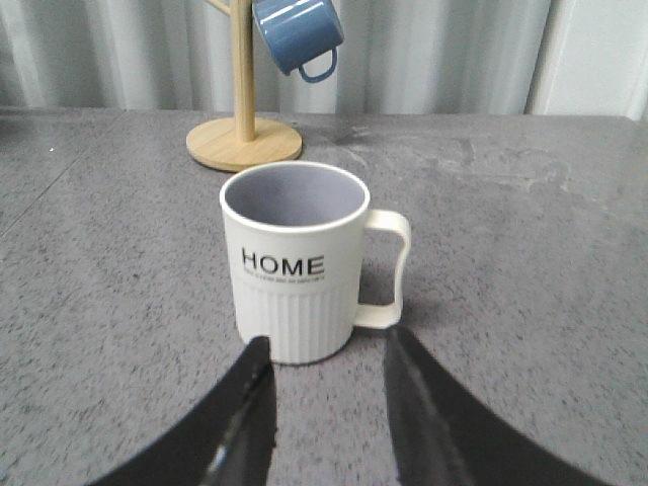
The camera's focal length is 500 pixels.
Give me the depth of the point at (336, 446). (Unit: cm) Leave out the unit.
=> 25.5
For this image, determine the depth of the point at (302, 425). (Unit: cm) Leave out the unit.
=> 26.4
Determine whether the point at (502, 72) is located at a distance greater than 110 centimetres from the camera.
=> Nope.
Estimate the camera's range to the point at (546, 443). (Unit: cm) Leave out the unit.
=> 25.9
